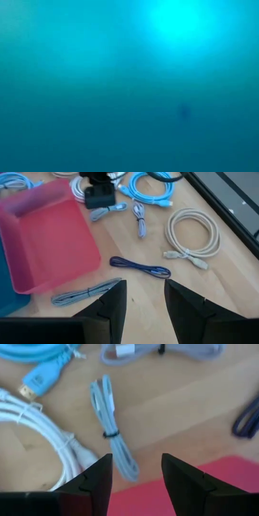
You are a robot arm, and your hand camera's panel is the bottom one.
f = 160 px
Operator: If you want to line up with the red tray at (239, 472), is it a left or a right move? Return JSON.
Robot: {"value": "right"}
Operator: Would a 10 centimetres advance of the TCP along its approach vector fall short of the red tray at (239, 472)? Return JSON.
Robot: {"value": false}
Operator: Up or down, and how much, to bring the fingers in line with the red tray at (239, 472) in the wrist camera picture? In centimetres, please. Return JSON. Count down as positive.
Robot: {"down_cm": 5.4}
